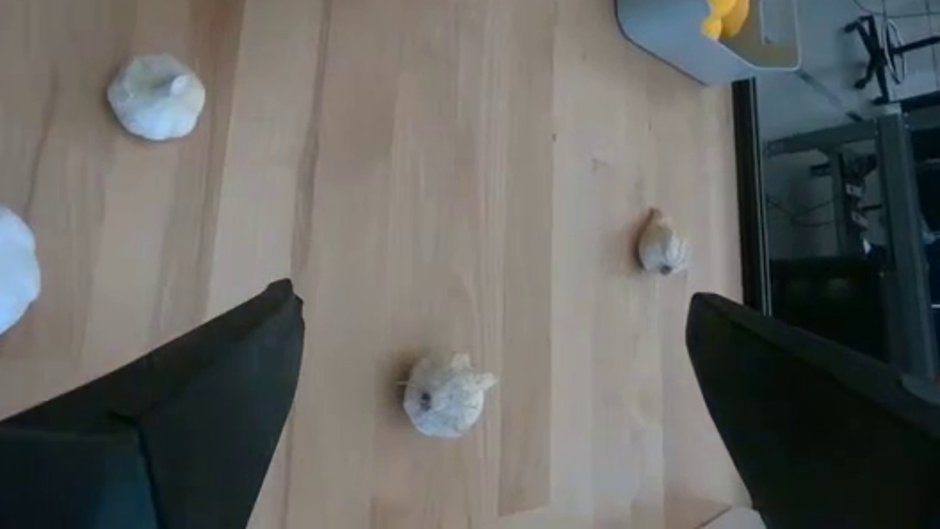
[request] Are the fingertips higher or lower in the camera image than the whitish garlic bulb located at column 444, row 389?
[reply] The fingertips are higher in the camera image.
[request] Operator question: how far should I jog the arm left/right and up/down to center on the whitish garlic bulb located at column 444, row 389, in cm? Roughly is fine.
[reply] 1 centimetre left and 13 centimetres down in the tool frame.
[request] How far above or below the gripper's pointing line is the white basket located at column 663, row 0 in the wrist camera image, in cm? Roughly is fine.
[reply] Target offset 5 centimetres up.
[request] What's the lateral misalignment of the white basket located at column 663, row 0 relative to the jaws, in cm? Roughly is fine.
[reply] It comes to 16 centimetres right.
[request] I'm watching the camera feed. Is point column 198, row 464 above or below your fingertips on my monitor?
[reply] Point column 198, row 464 appears below the fingertips in the shot.
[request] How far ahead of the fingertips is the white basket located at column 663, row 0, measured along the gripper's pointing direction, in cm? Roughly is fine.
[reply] Estimated 41 centimetres.
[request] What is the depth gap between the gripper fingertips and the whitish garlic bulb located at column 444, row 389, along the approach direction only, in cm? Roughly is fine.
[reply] About 15 centimetres.
